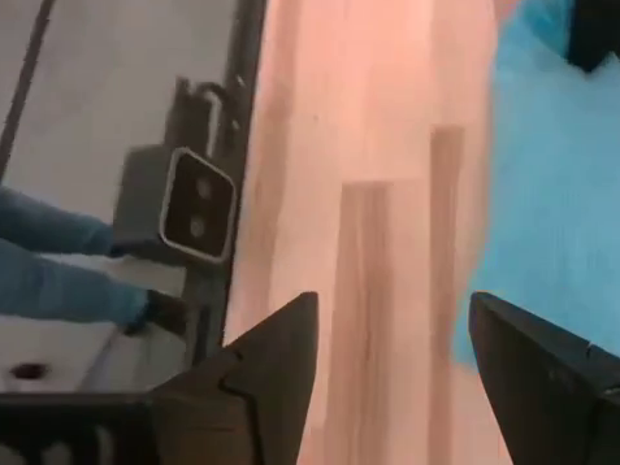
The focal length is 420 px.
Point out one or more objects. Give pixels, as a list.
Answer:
- blue sleeve (14, 252)

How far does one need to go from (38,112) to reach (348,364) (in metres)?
1.595

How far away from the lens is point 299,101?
0.249 m

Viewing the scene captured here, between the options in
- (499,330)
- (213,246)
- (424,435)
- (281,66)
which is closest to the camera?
(499,330)

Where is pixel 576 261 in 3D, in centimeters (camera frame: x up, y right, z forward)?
(-1.2, 10.8, 16.1)

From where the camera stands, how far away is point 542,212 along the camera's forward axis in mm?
170

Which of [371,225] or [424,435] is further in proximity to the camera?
[371,225]

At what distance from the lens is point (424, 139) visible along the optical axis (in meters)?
0.210

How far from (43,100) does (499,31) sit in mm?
1604

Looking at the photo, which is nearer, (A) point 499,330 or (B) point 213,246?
(A) point 499,330

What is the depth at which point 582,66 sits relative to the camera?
0.563 ft

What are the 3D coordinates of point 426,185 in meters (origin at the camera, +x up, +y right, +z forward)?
(0.023, 0.058, 0.203)

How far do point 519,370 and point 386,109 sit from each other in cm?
17.5

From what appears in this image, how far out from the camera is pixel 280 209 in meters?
0.231

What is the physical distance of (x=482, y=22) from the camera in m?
0.218

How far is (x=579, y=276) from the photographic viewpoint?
15.9cm

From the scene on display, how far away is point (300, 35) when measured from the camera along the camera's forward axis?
0.264 meters

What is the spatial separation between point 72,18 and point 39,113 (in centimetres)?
38.5
